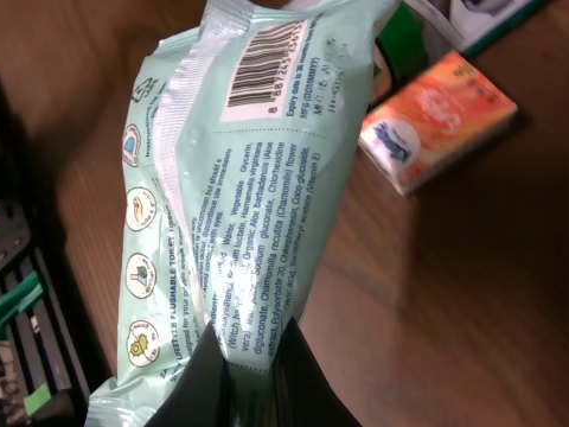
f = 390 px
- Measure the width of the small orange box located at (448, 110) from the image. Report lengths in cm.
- approx. 5.3 centimeters
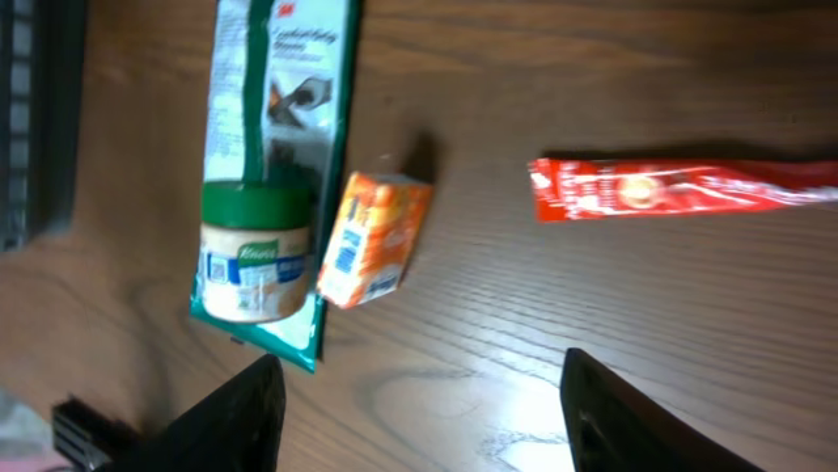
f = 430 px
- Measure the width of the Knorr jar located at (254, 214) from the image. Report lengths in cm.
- approx. 6.2 centimeters
